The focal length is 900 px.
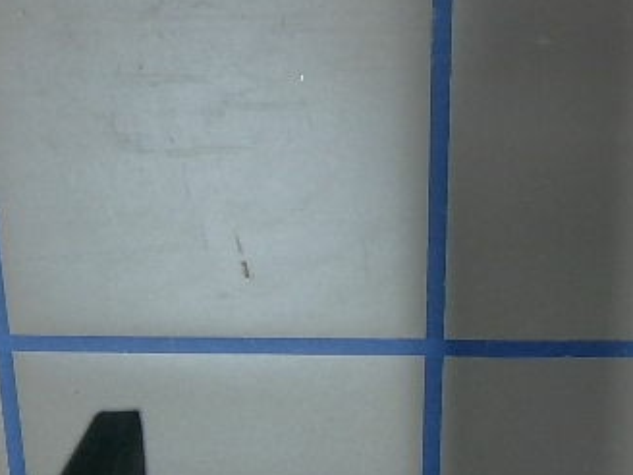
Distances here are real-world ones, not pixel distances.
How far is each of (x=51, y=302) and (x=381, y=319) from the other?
182mm

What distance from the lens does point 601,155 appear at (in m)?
0.453

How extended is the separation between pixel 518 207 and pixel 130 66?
211mm

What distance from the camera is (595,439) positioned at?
50.5cm

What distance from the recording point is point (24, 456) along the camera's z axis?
0.539m

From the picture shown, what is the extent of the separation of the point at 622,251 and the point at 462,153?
10.0 cm

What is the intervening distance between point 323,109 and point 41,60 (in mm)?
145

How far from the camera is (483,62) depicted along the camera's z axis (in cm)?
44.3

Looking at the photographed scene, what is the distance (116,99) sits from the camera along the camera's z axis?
465 millimetres

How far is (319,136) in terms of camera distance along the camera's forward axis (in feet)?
1.517

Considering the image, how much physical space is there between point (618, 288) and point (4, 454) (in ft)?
1.188

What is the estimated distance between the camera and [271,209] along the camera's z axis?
0.477m

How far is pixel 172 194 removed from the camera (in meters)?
0.479

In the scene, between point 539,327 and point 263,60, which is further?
point 539,327

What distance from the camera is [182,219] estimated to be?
1.586ft

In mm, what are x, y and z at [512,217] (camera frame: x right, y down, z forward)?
(102, -11, 468)

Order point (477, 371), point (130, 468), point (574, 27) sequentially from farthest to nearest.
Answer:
point (477, 371) > point (574, 27) > point (130, 468)

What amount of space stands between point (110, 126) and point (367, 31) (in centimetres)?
14.1

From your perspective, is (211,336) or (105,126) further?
(211,336)

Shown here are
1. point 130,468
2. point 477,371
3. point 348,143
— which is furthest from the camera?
point 477,371

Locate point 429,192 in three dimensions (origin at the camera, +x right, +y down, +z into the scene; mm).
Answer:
(59, -24, 467)

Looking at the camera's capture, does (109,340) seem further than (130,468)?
Yes

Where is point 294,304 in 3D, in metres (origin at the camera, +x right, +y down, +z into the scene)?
(-0.012, 0.036, 0.494)
